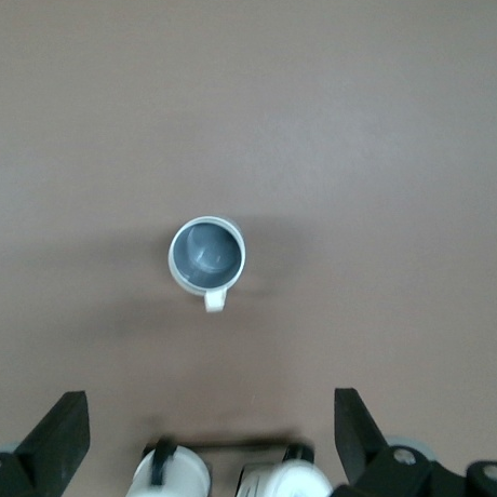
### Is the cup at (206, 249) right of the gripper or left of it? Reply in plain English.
To line up with the cup at (206, 249), the gripper must shift left.

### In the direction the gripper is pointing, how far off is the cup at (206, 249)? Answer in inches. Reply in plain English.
Only counting the approach direction, the cup at (206, 249) is forward of the fingertip plane by 14.7in.

